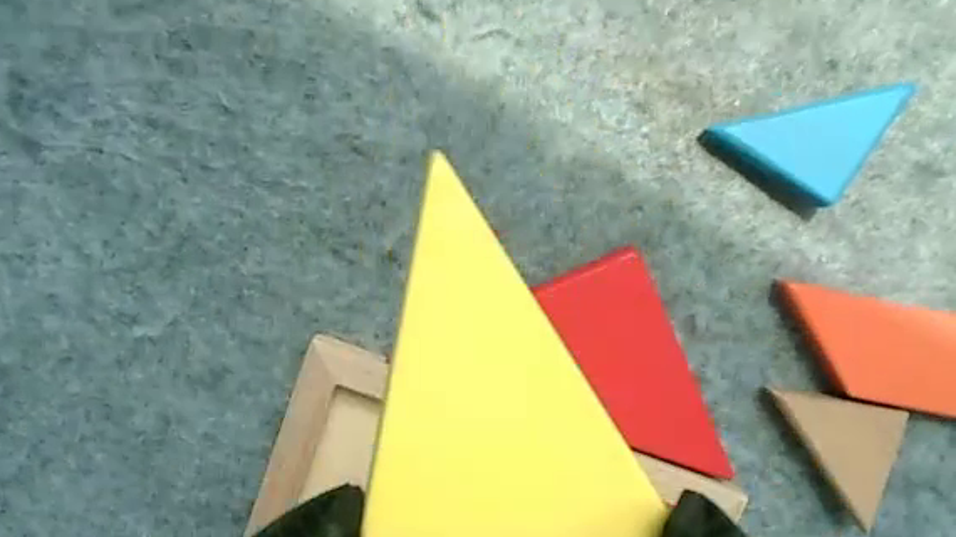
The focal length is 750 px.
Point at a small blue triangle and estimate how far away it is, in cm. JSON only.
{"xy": [814, 143], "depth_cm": 17.7}
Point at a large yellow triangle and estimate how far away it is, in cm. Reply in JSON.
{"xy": [495, 448], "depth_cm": 12.3}
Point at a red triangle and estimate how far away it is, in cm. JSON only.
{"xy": [638, 381], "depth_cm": 19.4}
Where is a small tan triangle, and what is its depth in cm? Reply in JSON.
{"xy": [847, 440], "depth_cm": 19.5}
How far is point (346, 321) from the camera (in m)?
0.20
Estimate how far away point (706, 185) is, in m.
0.19
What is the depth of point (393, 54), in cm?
18.4
